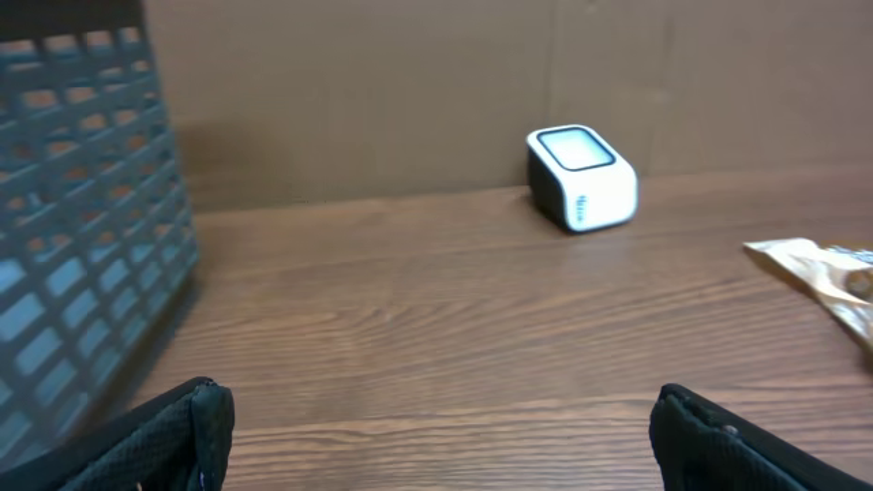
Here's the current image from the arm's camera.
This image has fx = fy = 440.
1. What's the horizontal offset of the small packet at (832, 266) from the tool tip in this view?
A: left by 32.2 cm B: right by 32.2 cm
B: right by 32.2 cm
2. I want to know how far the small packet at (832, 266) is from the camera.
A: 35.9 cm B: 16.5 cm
A: 35.9 cm
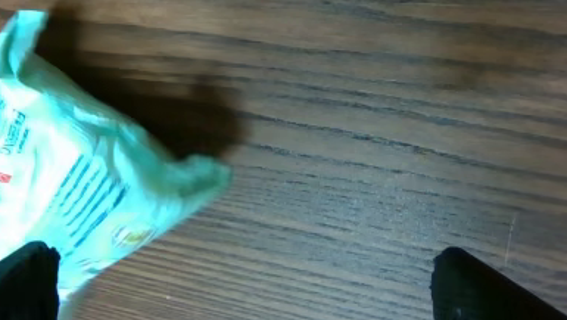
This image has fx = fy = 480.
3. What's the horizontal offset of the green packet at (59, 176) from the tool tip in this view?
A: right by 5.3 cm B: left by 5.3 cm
B: left by 5.3 cm
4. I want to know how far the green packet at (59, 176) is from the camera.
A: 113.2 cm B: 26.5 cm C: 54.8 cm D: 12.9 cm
D: 12.9 cm
